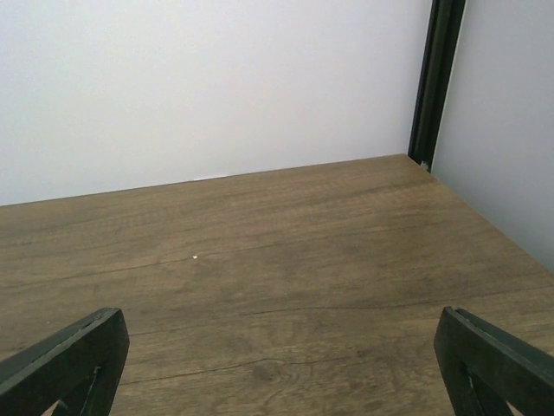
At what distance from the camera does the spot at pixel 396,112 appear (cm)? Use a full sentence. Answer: The estimated depth of the spot at pixel 396,112 from the camera is 51.1 cm.
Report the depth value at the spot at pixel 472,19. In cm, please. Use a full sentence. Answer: The spot at pixel 472,19 is at a depth of 40.6 cm.
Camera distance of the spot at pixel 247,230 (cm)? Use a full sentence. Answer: The camera sees the spot at pixel 247,230 at a depth of 36.3 cm.
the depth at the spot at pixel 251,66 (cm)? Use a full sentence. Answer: The distance from the camera to the spot at pixel 251,66 is 44.0 cm.
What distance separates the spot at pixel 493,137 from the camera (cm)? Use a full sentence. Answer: The distance between the lens and the spot at pixel 493,137 is 39.8 cm.
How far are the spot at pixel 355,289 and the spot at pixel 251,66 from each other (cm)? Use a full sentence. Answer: A string stretched from the spot at pixel 355,289 to the spot at pixel 251,66 would measure 31.4 cm.
